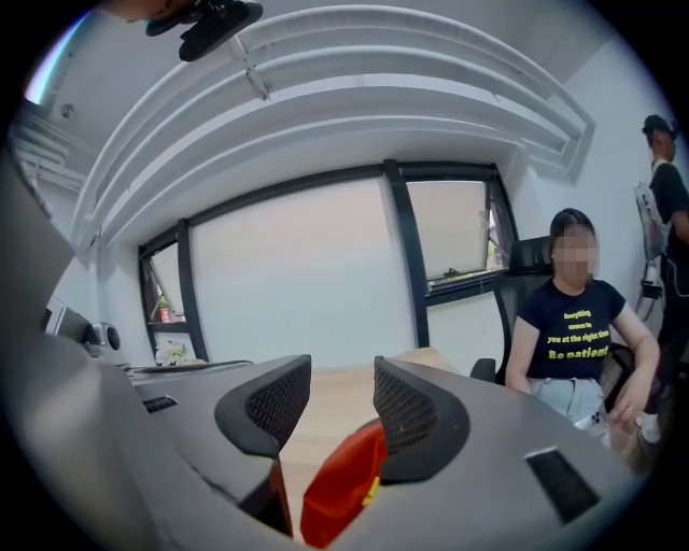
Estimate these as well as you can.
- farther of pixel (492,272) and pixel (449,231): pixel (449,231)
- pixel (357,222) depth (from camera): 98.1 cm
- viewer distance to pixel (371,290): 97.1 cm
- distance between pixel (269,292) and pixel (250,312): 21.5 cm
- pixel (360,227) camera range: 98.0 cm
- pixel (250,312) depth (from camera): 100.9 cm
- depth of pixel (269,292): 100.3 cm
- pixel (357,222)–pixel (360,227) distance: 3.7 cm
